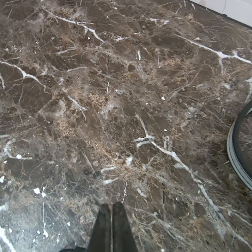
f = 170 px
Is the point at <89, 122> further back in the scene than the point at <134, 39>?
No.
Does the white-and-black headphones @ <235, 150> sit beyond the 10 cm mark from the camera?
Yes.
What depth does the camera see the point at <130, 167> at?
Roughly 26.4 cm.
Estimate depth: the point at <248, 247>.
Roughly 23.4 cm.
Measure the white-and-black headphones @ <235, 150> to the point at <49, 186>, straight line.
Roughly 27.1 cm.
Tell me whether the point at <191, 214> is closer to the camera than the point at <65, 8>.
Yes.
